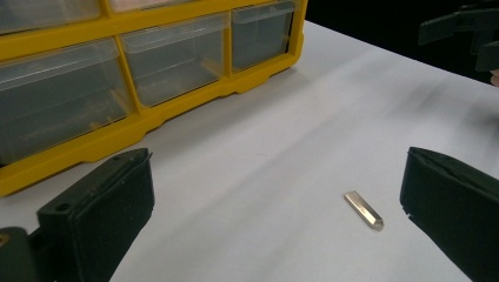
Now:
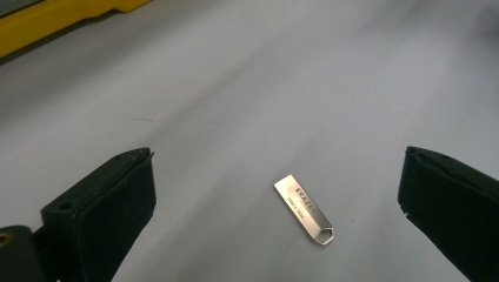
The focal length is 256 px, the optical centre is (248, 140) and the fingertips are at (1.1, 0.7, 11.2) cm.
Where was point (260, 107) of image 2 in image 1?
[330, 152]
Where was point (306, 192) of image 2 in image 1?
[365, 200]
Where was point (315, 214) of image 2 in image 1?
[372, 212]
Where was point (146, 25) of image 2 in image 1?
[253, 101]
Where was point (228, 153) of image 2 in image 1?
[314, 176]
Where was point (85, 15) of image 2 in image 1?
[219, 95]
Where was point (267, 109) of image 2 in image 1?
[335, 154]
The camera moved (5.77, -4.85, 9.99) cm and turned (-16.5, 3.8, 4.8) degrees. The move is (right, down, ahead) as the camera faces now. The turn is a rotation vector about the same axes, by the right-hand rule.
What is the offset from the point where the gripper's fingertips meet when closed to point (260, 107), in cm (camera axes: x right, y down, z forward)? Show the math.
Match in image 1: (330, 152)
Lens distortion: small
Corrected for the turn = (330, 152) rotated by (16.5, -3.8, -4.8) degrees = (311, 71)
Shift in x = 311 − 260 = 51 px
Pixels from centre = 311 − 248 = 63 px
Depth = (focal length × move right − pixels from centre × move ahead) ÷ shift = (256 × 5.77 − 63 × 9.99) ÷ 51 = (1477.12 − 629.37) ÷ 51 = 847.75 ÷ 51 = 16.6 cm
Right of the camera = (x − centre x) × depth ÷ focal length = (260 − 248) × 16.6 ÷ 256 = 0.8 cm
Down from the camera = (y − centre y) × depth ÷ focal length = (107 − 140) × 16.6 ÷ 256 = -2.1 cm
From the fingertips = (right, down, depth) − fingertips = (0.8, -2.1, 16.6) − (1.1, 0.7, 11.2) = (-0.3, -2.8, 5.4) cm
Is that point where the fingertips would close? no
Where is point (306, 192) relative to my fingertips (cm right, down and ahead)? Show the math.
Match in image 1: (365, 200)
Lens distortion: small
Corrected for the turn = (365, 200) rotated by (16.5, -3.8, -4.8) degrees = (344, 116)
Shift in y = 116 − 192 = -76 px
Pixels from centre = 116 − 140 = -24 px
Depth = (focal length × move down − pixels from centre × move ahead) ÷ shift = (256 × (-4.85) − (-24) × 9.99) ÷ (-76) = (-1241.6 − (-239.76)) ÷ (-76) = -1001.84 ÷ (-76) = 13.2 cm
Right of the camera = (x − centre x) × depth ÷ focal length = (306 − 248) × 13.2 ÷ 256 = 3.0 cm
Down from the camera = (y − centre y) × depth ÷ focal length = (192 − 140) × 13.2 ÷ 256 = 2.7 cm
From the fingertips = (right, down, depth) − fingertips = (3.0, 2.7, 13.2) − (1.1, 0.7, 11.2) = (1.9, 2.0, 2.0) cm
Is that point where the fingertips would close? no
